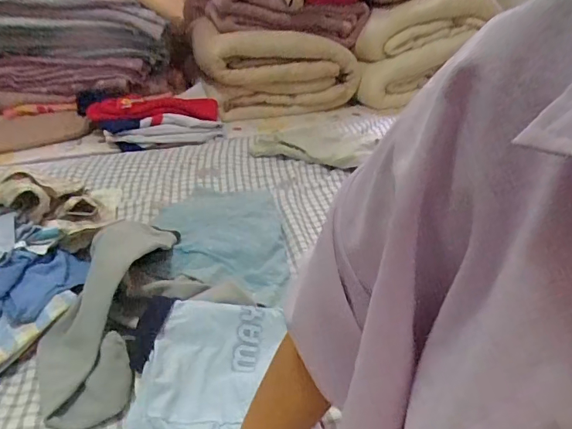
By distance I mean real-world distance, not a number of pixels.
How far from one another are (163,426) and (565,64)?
44.0cm

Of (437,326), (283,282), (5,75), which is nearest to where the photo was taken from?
(437,326)

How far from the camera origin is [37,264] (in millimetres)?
670

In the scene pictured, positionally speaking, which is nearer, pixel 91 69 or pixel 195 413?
pixel 195 413

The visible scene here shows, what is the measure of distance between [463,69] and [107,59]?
1.39 meters

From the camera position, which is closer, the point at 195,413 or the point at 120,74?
the point at 195,413

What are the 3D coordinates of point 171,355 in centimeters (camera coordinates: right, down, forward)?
(-13.1, 16.1, 49.9)

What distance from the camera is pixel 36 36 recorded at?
4.261 feet

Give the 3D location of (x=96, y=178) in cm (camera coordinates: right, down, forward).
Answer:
(-45.5, -8.7, 104.6)

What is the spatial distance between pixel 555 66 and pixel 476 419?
13.6cm

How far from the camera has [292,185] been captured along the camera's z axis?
38.37 inches

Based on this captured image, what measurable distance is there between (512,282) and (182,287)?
545 mm

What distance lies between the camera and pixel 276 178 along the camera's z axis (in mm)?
1029

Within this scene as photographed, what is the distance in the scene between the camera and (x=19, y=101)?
4.488ft

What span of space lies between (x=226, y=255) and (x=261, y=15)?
0.91 m

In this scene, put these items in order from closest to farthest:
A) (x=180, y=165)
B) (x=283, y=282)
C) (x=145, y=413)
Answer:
(x=145, y=413), (x=283, y=282), (x=180, y=165)

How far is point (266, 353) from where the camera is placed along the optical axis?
522 millimetres

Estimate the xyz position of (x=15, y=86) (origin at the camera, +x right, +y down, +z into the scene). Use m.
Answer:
(-0.826, -0.390, 1.332)

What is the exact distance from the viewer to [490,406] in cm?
16.6

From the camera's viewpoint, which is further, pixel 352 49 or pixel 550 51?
pixel 352 49

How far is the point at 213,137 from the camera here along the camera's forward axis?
1.23 metres

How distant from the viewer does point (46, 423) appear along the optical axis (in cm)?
50.4

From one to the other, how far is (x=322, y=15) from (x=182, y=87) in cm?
53.9
